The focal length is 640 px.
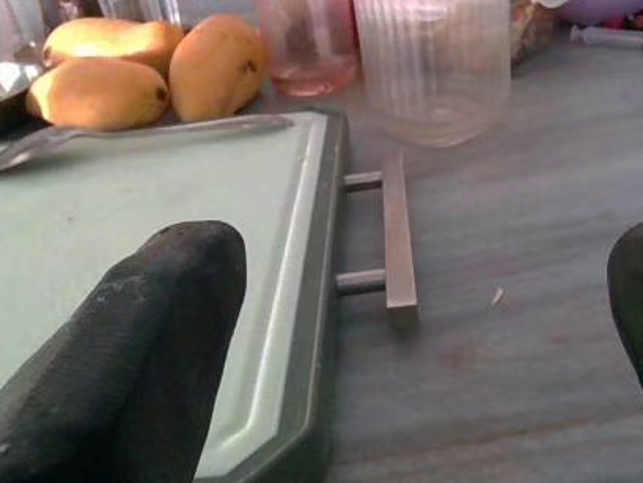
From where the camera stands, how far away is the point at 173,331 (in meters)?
0.074

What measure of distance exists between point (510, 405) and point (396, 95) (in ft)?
0.714

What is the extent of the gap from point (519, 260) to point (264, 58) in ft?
0.982

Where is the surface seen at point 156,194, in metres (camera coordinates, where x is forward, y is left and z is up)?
(0.318, 0.080, 0.024)

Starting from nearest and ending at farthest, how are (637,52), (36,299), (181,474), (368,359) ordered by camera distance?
(181,474) → (368,359) → (36,299) → (637,52)

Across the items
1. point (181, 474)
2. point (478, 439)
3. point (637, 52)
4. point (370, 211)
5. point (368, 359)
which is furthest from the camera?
point (637, 52)

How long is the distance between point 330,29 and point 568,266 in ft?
0.948

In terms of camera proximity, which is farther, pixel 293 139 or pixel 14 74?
pixel 14 74

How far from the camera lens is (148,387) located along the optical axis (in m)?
0.067

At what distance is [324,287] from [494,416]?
0.252 ft

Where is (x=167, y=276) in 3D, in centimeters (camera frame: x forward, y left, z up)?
(7.9, 1.8, -0.4)

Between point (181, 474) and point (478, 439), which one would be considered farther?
point (478, 439)

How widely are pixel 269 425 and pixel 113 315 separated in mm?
107

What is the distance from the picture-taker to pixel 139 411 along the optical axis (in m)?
0.065

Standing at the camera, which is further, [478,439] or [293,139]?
[293,139]

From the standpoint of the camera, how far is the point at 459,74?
0.342 meters

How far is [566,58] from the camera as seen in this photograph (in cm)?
45.4

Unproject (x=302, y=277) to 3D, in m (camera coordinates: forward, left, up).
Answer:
(0.233, 0.007, -0.013)

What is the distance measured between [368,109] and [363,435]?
28.1cm

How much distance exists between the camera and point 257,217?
0.279 metres

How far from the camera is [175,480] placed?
75 millimetres

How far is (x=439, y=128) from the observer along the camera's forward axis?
354mm

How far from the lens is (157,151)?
36.6cm
